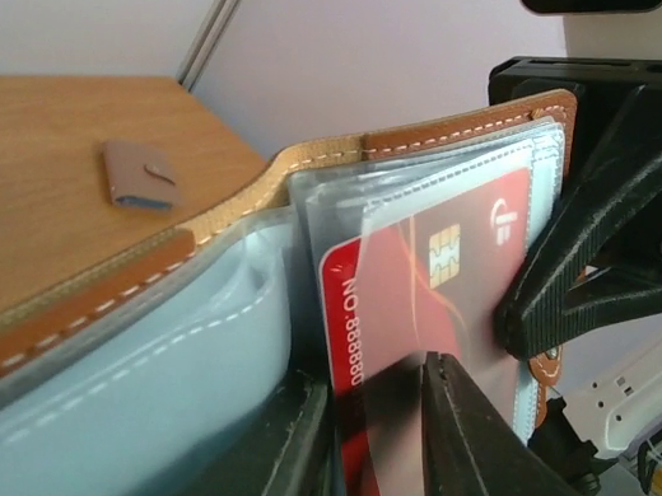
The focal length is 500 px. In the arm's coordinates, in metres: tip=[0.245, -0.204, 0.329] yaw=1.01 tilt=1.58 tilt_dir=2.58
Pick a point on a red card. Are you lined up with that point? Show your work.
Red card: pixel (432, 276)
Spot straight below the gripper: (378, 380)
Offset right in the image ≈ -0.004 m
Offset up in the image ≈ 0.003 m
Image right, in the arm's axes = (cos(yaw), sin(yaw)) = (cos(1.01), sin(1.01)) = (0.532, 0.847)
Image up, in the arm's axes = (-sin(yaw), cos(yaw)) = (-0.847, 0.532)
Move = offset right × image right + offset up × image up = -0.004 × (0.532, 0.847) + 0.003 × (-0.847, 0.532) = (-0.005, -0.002) m
Goal = tip + move = (0.245, -0.204) + (-0.005, -0.002) = (0.240, -0.206) m
Length of the move = √((-0.005)² + (-0.002)²) = 0.005 m
Lined up (within 0.02 m)? 0.005 < 0.02, so yes
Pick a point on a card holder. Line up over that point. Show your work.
Card holder: pixel (231, 331)
Spot straight below the gripper: (378, 380)
Offset right in the image ≈ -0.032 m
Offset up in the image ≈ -0.021 m, after correcting for the viewing angle (in raw pixels, the point is above the landing spot)
Image right, in the arm's axes = (cos(yaw), sin(yaw)) = (cos(1.01), sin(1.01)) = (0.532, 0.847)
Image up, in the arm's axes = (-sin(yaw), cos(yaw)) = (-0.847, 0.532)
Move = offset right × image right + offset up × image up = -0.032 × (0.532, 0.847) + (-0.021) × (-0.847, 0.532) = (0.001, -0.038) m
Goal = tip + move = (0.245, -0.204) + (0.001, -0.038) = (0.246, -0.242) m
Length of the move = √(0.001² + (-0.038)²) = 0.038 m
Already lined up (within 0.02 m)? 0.038 ≥ 0.02, so no
